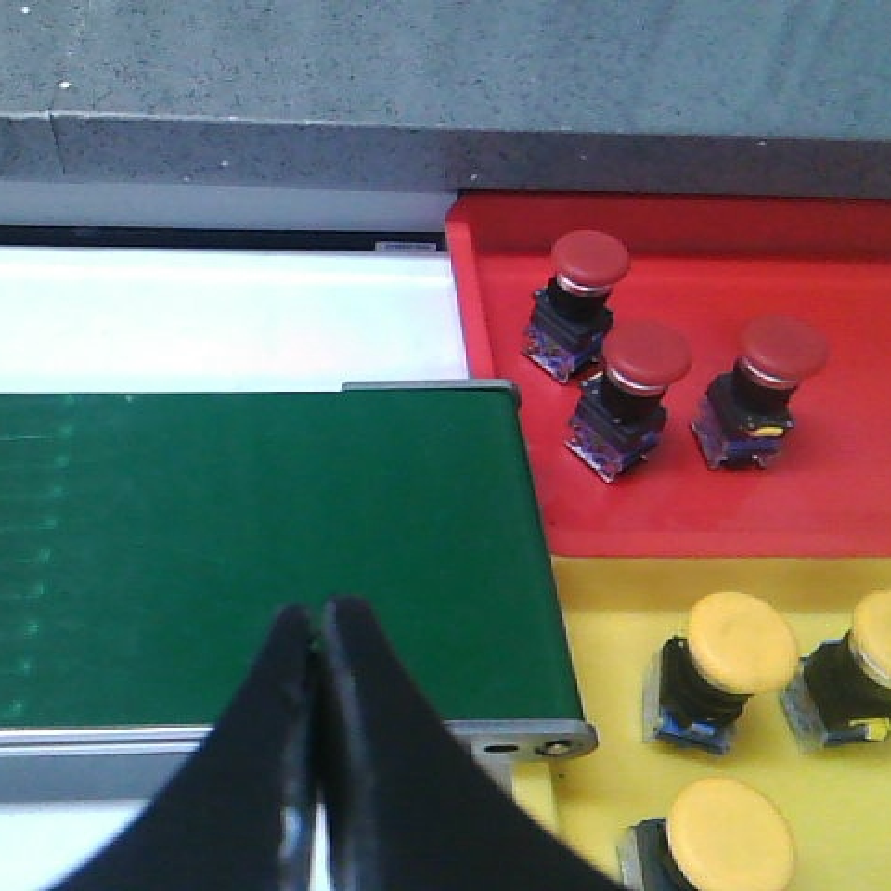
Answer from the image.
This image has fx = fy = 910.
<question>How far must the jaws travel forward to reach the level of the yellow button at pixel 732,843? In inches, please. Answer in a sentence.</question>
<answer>The fingertips would come level with the yellow button at pixel 732,843 after a forward move of 4.6 inches.</answer>
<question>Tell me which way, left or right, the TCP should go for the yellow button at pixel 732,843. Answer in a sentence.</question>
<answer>In the photo, the yellow button at pixel 732,843 is found to the right of the gripper.</answer>
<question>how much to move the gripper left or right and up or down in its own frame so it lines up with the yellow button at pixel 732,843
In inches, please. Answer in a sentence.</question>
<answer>Aligning the claw with the yellow button at pixel 732,843 in the gripper's own frame takes 4.8 inches to the right and 5.7 inches down.</answer>
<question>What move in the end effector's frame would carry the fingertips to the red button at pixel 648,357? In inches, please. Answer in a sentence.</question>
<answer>In the gripper frame, the offset from the fingertips to the red button at pixel 648,357 is 5.6 inches to the right, 1.7 inches down and 11.5 inches forward.</answer>
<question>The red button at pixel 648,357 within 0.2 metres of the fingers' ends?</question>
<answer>no</answer>
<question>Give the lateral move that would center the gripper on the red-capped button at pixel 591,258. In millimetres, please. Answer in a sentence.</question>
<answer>Relative to the jaws, the side-to-side position of the red-capped button at pixel 591,258 is 128 millimetres to the right.</answer>
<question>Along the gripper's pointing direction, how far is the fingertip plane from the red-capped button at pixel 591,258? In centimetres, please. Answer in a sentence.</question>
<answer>The gripper's remaining advance to be level with the red-capped button at pixel 591,258 is 34.7 centimetres.</answer>
